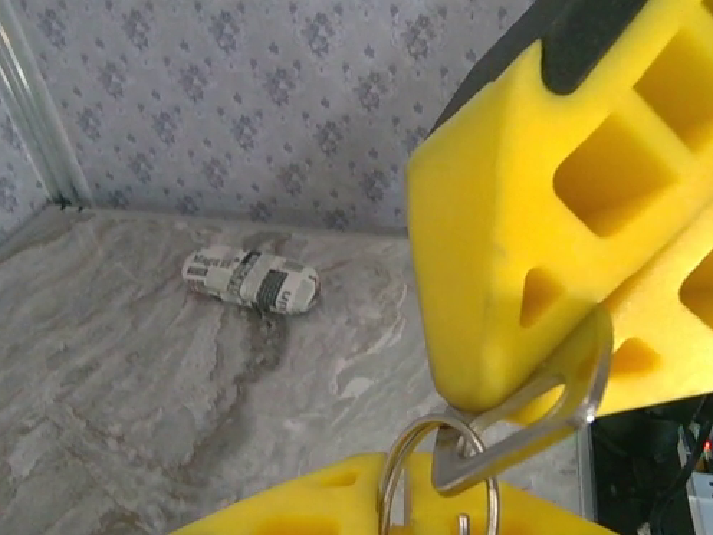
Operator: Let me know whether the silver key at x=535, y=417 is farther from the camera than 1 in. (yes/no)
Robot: Yes
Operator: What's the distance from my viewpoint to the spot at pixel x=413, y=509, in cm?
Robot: 7.0 cm
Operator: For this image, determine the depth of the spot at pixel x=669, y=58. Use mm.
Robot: 58 mm
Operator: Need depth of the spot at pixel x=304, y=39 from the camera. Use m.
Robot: 0.657 m
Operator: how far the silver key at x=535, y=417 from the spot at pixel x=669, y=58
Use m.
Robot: 0.041 m
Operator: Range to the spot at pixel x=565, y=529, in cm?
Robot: 6.4 cm
